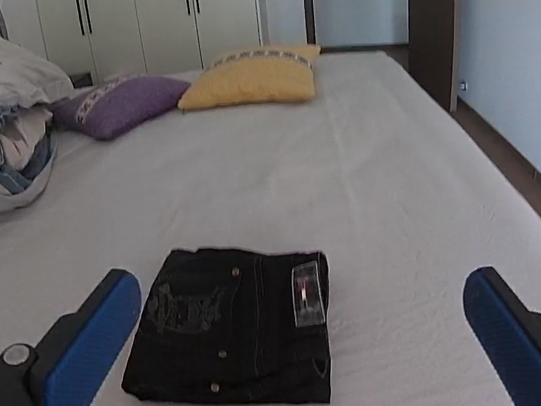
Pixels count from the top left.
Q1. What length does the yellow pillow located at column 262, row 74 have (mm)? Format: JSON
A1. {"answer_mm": 342}

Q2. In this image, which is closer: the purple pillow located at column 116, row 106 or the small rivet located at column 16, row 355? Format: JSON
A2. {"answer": "small rivet"}

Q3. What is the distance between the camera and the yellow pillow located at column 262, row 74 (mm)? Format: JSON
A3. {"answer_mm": 1094}

